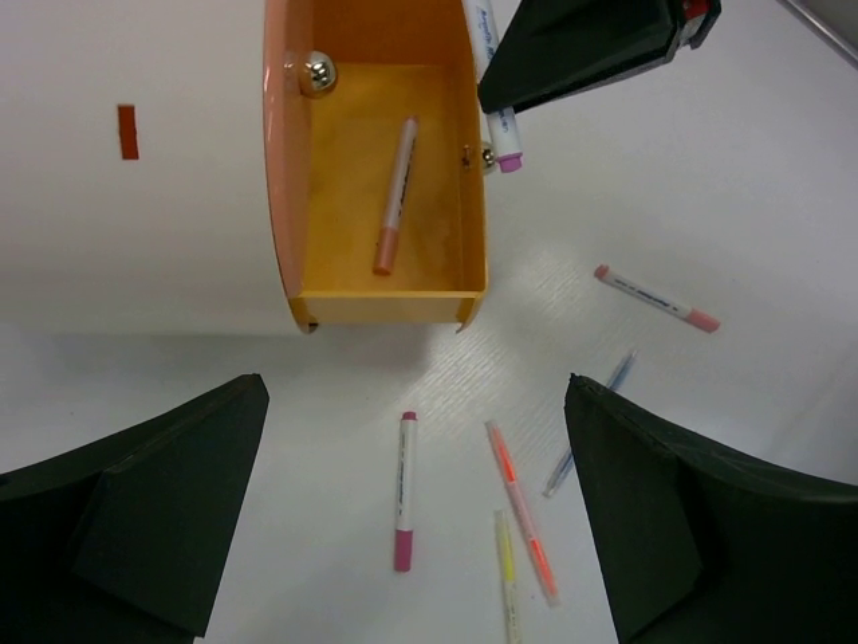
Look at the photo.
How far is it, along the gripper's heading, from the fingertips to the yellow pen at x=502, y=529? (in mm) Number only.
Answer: 63
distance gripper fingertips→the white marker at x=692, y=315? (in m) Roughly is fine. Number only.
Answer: 0.42
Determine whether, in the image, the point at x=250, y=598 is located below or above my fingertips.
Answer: below
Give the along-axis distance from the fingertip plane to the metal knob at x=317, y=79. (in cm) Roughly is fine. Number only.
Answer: 18
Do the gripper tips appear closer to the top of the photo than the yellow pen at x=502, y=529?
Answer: yes
